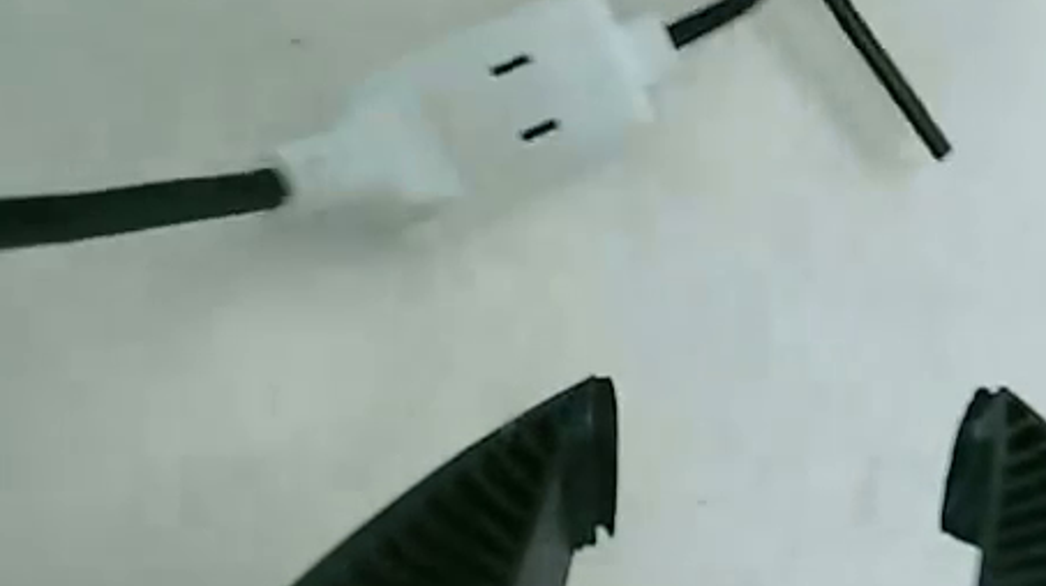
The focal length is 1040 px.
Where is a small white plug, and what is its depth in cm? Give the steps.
Position in the image: (525, 98)
Edge pixels: (292, 195), (669, 42)
Span in pixels = sqrt((669 - 292)^2 + (195 - 42)^2) = 407 px
True span ≈ 7.2 cm
Distance from the camera = focal length * true span / span in pixels = 1040 * 7.2 / 407 = 18.4 cm
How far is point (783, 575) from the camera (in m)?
0.201
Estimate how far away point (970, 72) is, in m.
0.197
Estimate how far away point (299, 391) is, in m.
0.194
